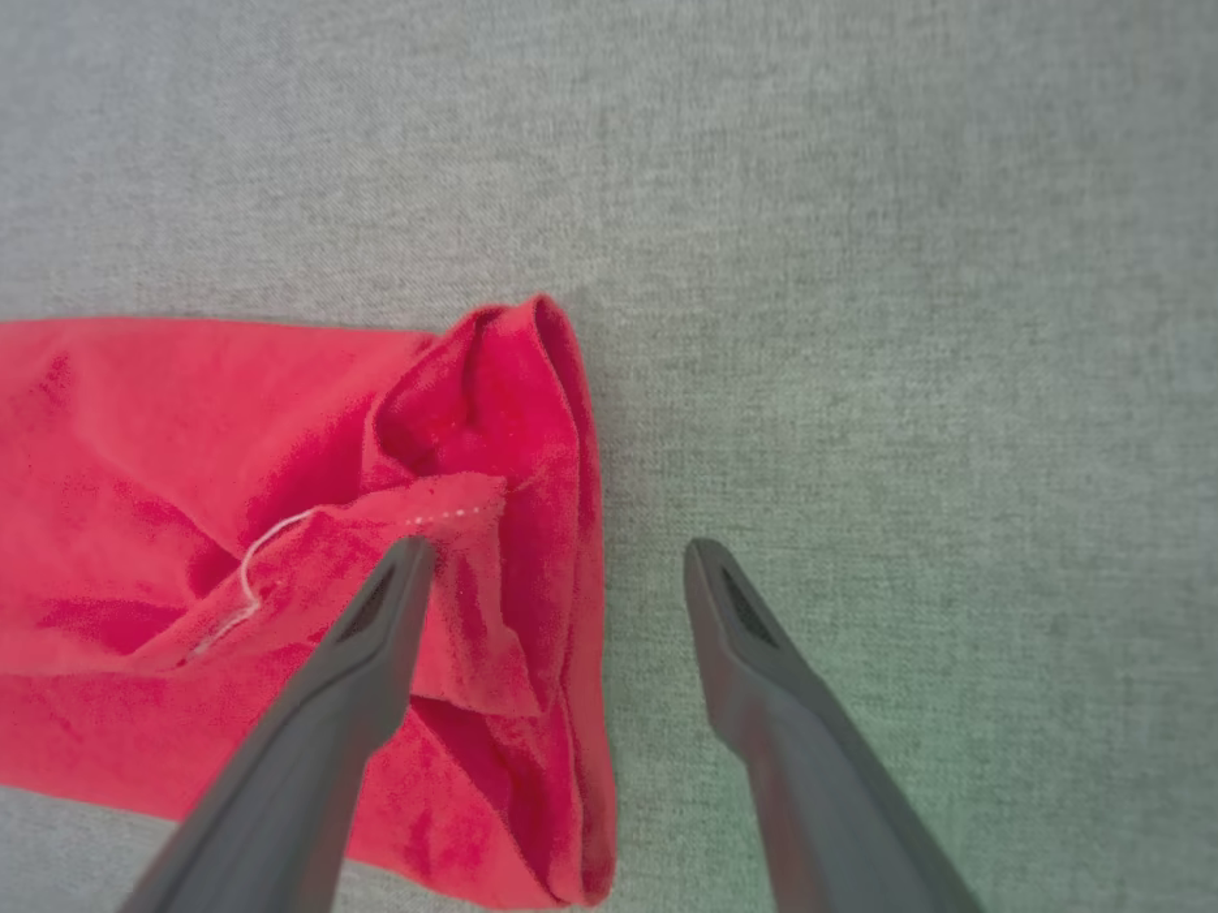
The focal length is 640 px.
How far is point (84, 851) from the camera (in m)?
0.176
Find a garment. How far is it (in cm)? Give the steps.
Position in the image: (8, 485)
Opposite edges: (145, 320), (168, 816)
Apparent size = √((168 − 145)² + (816 − 320)²) = 497 px
Actual size ≈ 12.4 cm
Depth = focal length × actual size / apparent size = 640 × 12.4 / 497 = 16.0 cm
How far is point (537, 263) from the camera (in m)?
0.145
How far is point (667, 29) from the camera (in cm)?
14.4
